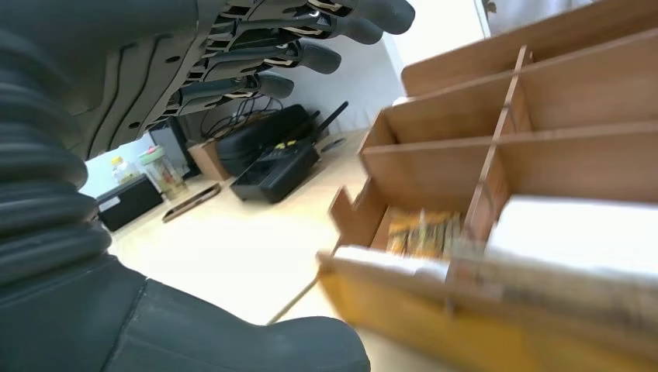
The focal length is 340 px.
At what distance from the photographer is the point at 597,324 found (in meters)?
0.10

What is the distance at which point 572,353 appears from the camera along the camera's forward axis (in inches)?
4.66

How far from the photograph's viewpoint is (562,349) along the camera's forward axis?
12.0 centimetres
